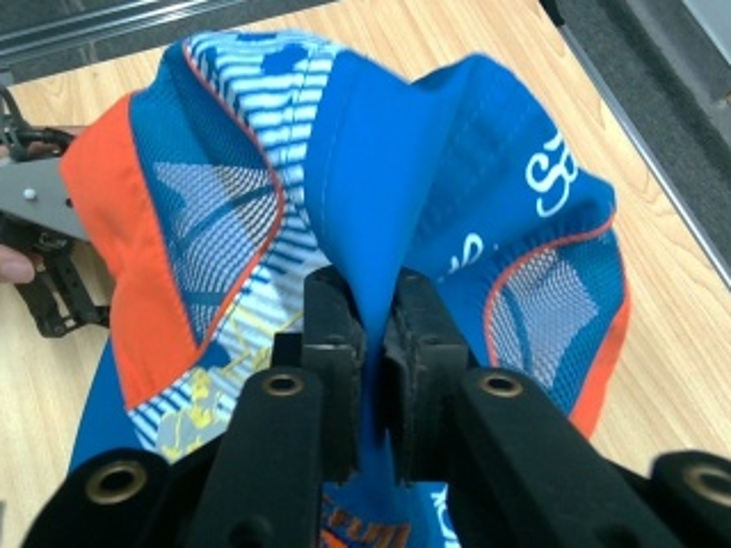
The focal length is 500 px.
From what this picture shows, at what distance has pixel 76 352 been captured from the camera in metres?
0.343

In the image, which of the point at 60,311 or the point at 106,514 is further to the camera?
the point at 60,311

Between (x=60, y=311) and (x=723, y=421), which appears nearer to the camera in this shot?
(x=60, y=311)

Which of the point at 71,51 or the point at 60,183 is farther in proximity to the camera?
the point at 71,51

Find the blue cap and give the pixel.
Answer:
(478, 195)

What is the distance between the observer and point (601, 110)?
19.30 inches

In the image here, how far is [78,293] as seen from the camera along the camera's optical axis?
0.991 feet

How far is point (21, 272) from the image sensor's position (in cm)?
26.6

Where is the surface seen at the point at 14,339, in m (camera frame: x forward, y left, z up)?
(0.338, 0.256, -0.048)

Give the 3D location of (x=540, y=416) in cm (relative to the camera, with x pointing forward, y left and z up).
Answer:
(6.5, -2.2, -1.8)

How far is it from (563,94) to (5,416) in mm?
541

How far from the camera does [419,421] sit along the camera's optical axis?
80 millimetres

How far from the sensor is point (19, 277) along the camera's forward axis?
0.267 metres

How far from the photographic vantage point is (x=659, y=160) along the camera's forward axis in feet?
4.123

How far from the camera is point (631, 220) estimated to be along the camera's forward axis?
45.6cm

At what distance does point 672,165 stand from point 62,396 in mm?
1370

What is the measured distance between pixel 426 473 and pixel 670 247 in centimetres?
45.3

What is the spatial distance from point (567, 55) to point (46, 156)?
471 mm
